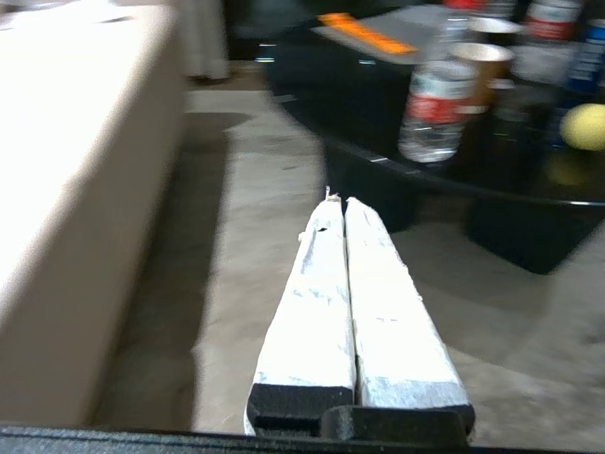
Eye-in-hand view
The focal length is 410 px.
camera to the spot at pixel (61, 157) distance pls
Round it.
Roughly 57 centimeters from the viewpoint.
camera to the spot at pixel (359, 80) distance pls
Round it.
Roughly 79 centimeters from the viewpoint.
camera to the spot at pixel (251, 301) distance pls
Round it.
Roughly 92 centimeters from the viewpoint.
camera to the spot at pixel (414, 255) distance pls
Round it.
Roughly 104 centimeters from the viewpoint.
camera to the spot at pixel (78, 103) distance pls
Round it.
Roughly 69 centimeters from the viewpoint.
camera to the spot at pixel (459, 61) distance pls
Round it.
Roughly 48 centimeters from the viewpoint.
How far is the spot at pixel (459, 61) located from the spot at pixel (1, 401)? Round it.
60 centimeters
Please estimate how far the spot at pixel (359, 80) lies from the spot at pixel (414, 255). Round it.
Close to 46 centimeters.
